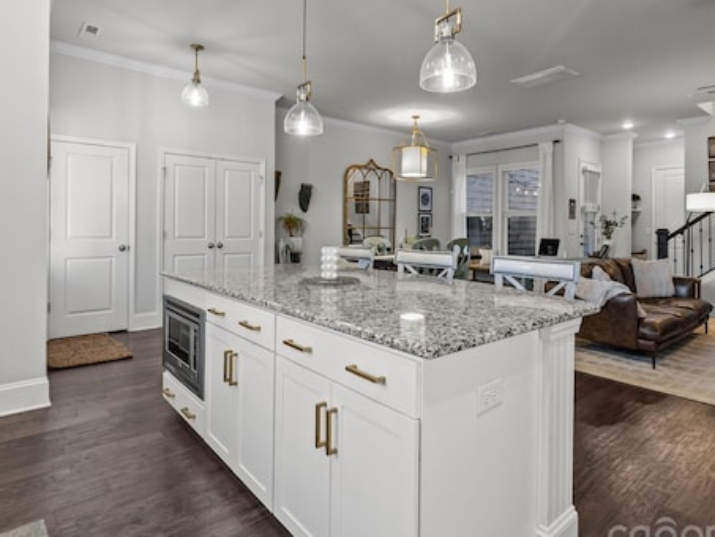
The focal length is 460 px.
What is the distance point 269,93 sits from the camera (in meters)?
5.69

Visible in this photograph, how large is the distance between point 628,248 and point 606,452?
23.7ft

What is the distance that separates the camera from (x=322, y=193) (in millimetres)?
7131

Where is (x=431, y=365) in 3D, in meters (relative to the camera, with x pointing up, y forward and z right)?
(-0.25, 1.19, 0.20)

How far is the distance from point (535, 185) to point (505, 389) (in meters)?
7.08

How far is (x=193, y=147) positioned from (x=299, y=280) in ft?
11.4

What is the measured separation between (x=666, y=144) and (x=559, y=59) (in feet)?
18.2

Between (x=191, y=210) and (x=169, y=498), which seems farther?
(x=191, y=210)

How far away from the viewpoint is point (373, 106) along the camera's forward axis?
6344 millimetres

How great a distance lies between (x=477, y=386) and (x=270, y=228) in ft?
16.4

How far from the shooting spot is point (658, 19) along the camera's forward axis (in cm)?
350

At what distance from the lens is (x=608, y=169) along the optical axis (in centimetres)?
812

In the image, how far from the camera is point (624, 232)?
27.2ft

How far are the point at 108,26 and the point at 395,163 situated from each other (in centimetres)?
421

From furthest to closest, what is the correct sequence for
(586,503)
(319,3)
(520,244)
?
(520,244) → (319,3) → (586,503)

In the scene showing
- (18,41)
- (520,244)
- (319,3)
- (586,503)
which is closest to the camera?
(586,503)

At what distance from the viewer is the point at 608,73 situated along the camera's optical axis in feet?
15.7

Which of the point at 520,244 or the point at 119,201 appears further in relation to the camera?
the point at 520,244

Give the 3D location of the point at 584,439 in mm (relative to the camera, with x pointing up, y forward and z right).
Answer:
(-978, 2610, 1313)

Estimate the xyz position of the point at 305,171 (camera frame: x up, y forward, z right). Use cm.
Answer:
(149, 691, -77)

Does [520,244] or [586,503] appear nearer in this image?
[586,503]

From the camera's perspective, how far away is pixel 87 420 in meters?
2.88

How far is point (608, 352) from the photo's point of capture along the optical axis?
14.4 feet
